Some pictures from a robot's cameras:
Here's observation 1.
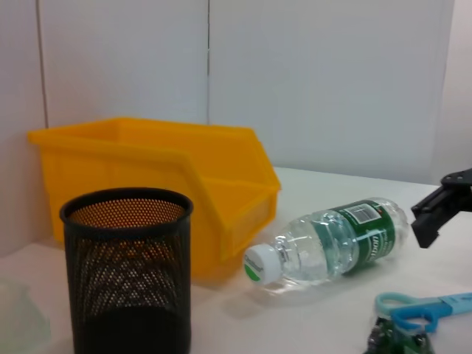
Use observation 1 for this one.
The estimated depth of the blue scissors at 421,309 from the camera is 35 cm.
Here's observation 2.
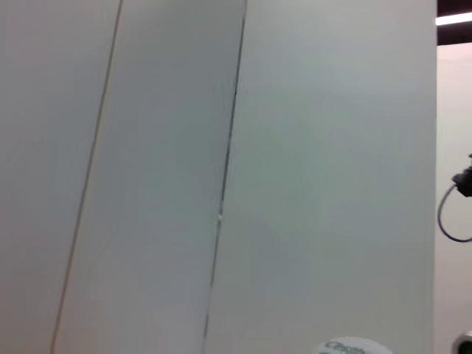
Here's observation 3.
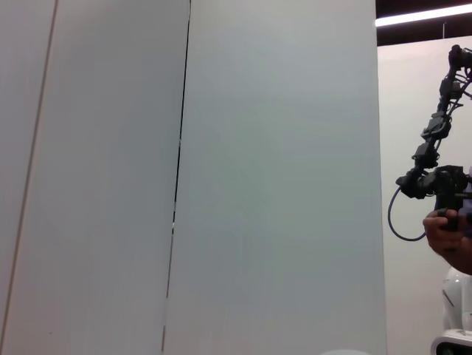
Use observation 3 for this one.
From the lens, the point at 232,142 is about 91 cm away.
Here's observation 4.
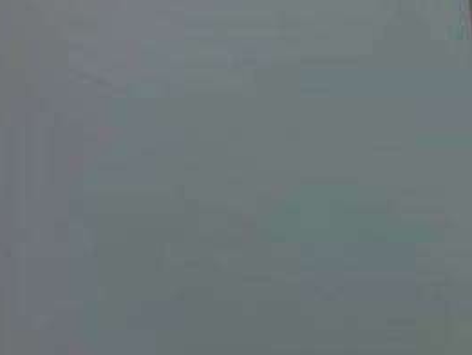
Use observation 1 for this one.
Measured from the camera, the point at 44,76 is 47 cm away.
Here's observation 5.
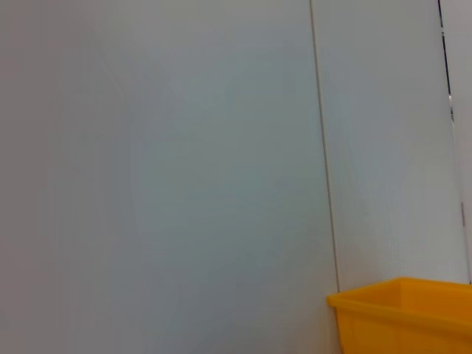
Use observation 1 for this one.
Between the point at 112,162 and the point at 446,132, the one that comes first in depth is the point at 112,162.
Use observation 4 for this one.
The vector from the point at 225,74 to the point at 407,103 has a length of 11 cm.
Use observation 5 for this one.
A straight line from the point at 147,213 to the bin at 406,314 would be 28 cm long.
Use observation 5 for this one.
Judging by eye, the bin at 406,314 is 45 cm from the camera.
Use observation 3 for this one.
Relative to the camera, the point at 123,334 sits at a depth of 71 cm.
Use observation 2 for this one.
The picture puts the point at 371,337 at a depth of 77 cm.
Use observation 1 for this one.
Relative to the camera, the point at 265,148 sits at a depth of 84 cm.
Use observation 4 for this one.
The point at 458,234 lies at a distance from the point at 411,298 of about 5 cm.
